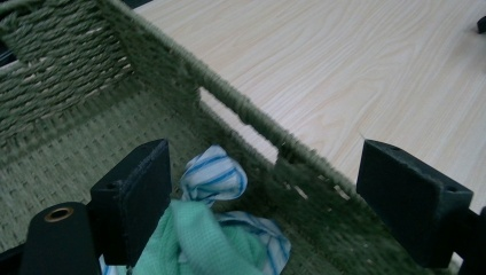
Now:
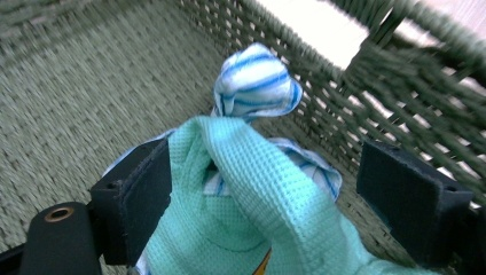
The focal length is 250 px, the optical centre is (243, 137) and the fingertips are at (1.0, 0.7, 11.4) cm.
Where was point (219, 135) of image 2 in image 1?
[184, 220]
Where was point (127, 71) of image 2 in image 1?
[118, 155]
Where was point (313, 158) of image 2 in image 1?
[266, 227]
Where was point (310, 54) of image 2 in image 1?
[251, 151]
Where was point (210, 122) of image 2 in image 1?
[179, 206]
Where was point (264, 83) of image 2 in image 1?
[216, 178]
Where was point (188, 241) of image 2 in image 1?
out of view
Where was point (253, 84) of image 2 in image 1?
[208, 180]
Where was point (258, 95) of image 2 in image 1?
[213, 186]
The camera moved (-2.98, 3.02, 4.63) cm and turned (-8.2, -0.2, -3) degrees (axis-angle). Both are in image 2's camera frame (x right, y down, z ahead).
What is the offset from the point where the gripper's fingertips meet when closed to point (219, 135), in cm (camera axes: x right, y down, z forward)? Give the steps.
Match in image 1: (184, 220)
Lens distortion: small
Without the rotation = (184, 220) rotated by (8.2, 0.2, 3) degrees = (184, 179)
Disparity in y = 179 - 135 = 44 px
Pixels from centre = 179 - 137 = 42 px
Depth = (focal length * move down - pixels from centre * move ahead) / disparity = (250 * 3.02 - 42 * 4.63) / 44 = (755 - 194.46) / 44 = 560.54 / 44 = 12.7 cm
Right of the camera = (x - centre x) * depth / focal length = (219 - 243) * 12.7 / 250 = -1.2 cm
Down from the camera = (y - centre y) * depth / focal length = (135 - 137) * 12.7 / 250 = -0.1 cm
Offset = (right, down, depth) - fingertips = (-1.2, -0.1, 12.7) - (1.0, 0.7, 11.4) = (-2.2, -0.8, 1.3) cm
If I closed now, would that point be between the fingertips? no
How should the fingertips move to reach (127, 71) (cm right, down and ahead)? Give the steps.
Match in image 1: (118, 155)
Lens distortion: small
Without the rotation = (118, 155) rotated by (8.2, 0.2, 3) degrees = (119, 113)
Disparity in y = 113 - 71 = 42 px
Pixels from centre = 113 - 137 = -24 px
Depth = (focal length * move down - pixels from centre * move ahead) / disparity = (250 * 3.02 - (-24) * 4.63) / 42 = (755 - (-111.12)) / 42 = 866.12 / 42 = 20.6 cm
Right of the camera = (x - centre x) * depth / focal length = (127 - 243) * 20.6 / 250 = -9.6 cm
Down from the camera = (y - centre y) * depth / focal length = (71 - 137) * 20.6 / 250 = -5.4 cm
Offset = (right, down, depth) - fingertips = (-9.6, -5.4, 20.6) - (1.0, 0.7, 11.4) = (-10.6, -6.1, 9.2) cm
If I closed now, would that point be between the fingertips? no
